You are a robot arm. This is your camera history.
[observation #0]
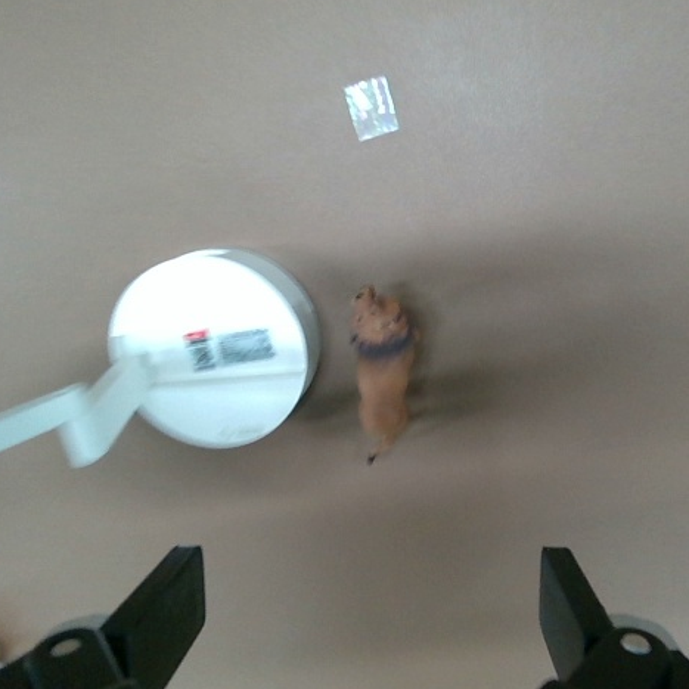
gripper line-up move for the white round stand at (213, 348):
left by 108 millimeters; up by 44 millimeters
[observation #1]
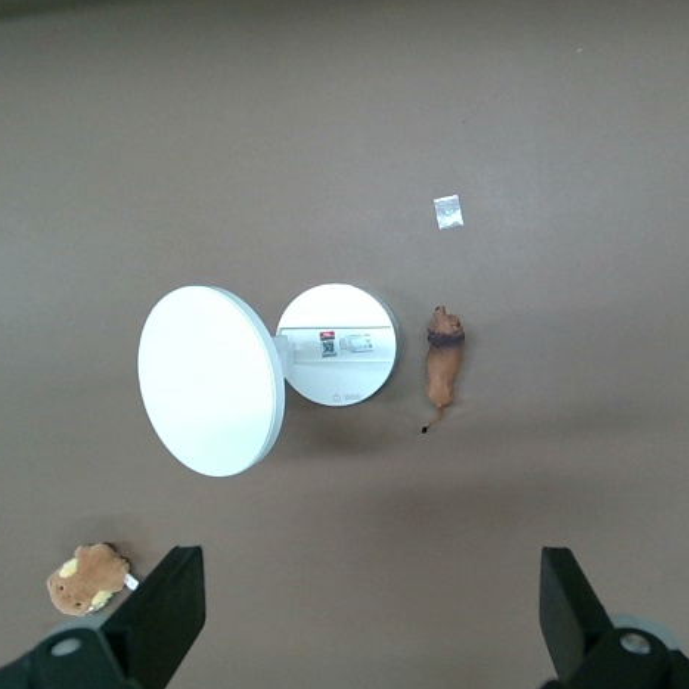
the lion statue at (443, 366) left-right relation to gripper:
right
